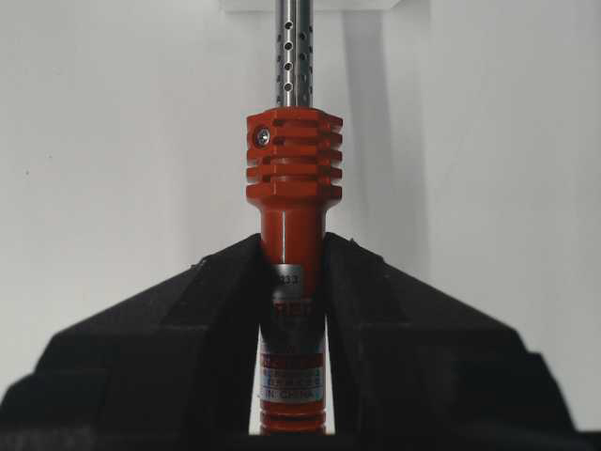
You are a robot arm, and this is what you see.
(1) Distance of the surface at (464, 400) from the lens? No need to be exact. Tell me briefly.
Solution: It's 0.07 metres away.
(2) Distance of the surface at (81, 69) from the lens? No need to be exact. Tell me briefly.
Solution: It's 0.19 metres away.
(3) Distance of the surface at (191, 194) from the lens? No need to be exact. Tell me briefly.
Solution: It's 0.20 metres away.
(4) Distance of the surface at (162, 78) from the lens? No need to be exact. Tell me briefly.
Solution: It's 0.19 metres away.
